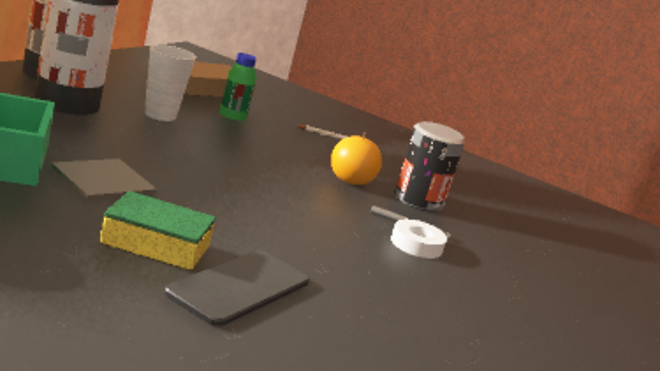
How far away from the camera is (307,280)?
2.804ft

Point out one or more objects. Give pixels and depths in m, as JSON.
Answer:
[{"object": "tile", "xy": [102, 178], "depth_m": 0.963}, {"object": "sponge", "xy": [157, 229], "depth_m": 0.817}, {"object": "bottle", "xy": [240, 88], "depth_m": 1.282}]

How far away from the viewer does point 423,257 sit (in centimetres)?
100.0

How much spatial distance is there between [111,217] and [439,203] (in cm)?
49.1

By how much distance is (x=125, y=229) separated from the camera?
82.2 cm

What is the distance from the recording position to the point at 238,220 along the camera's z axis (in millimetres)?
963

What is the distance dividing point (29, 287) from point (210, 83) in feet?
2.267

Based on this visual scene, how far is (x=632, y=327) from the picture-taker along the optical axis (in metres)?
0.968

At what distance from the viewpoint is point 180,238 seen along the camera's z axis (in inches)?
32.13

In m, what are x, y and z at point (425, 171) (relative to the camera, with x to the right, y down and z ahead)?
(0.131, -0.019, 1.122)

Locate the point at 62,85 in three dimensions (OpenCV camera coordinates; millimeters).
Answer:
(-358, -135, 1120)

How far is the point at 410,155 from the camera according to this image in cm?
113.4

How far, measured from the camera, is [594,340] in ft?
2.994
